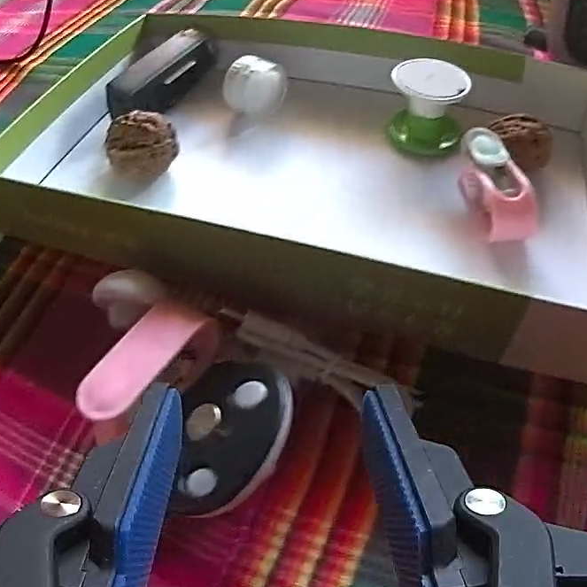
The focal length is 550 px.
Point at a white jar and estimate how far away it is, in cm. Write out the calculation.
Position in the image: (255, 85)
Endpoints: (223, 80), (283, 100)
Apparent span = √((283 − 223)² + (100 − 80)²) = 63 px
Actual span ≈ 2.9 cm
Depth = focal length × actual span ÷ apparent span = 550 × 2.9 ÷ 63 = 25.3 cm
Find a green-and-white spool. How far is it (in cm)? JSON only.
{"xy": [430, 103], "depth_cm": 21.0}
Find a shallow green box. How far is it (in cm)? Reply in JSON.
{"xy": [271, 271], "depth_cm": 16.4}
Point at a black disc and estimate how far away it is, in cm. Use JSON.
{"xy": [235, 439], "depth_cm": 13.0}
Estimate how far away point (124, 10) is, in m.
0.379
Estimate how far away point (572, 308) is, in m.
0.129
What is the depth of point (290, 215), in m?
0.209
